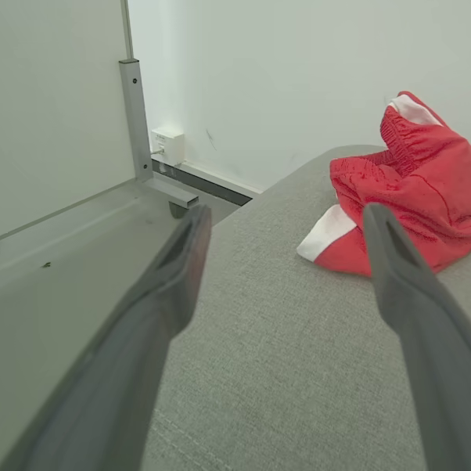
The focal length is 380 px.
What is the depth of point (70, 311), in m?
0.717
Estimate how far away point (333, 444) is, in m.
0.206
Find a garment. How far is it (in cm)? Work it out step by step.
Pixel: (424, 178)
Opposite edges: (343, 158), (449, 264)
Size in the image = sqrt((449 - 343)^2 + (264 - 158)^2) = 150 px
True size: about 12.6 cm
Distance = focal length * true size / size in the image = 380 * 12.6 / 150 = 31.9 cm
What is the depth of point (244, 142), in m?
0.926
